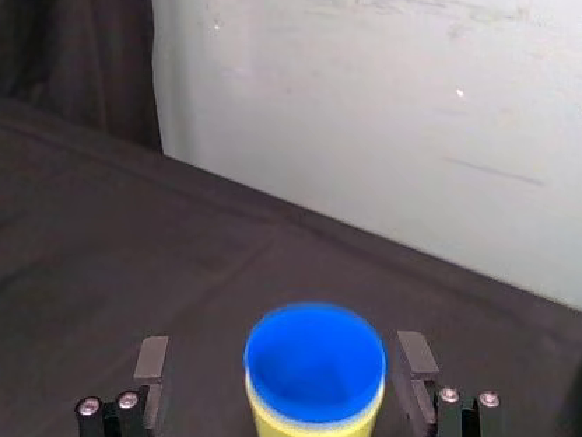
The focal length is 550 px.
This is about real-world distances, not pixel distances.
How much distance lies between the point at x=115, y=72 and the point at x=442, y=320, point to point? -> 0.678 m.
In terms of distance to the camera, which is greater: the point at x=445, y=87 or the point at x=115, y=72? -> The point at x=115, y=72.
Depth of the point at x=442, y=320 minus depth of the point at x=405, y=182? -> -0.359 m.
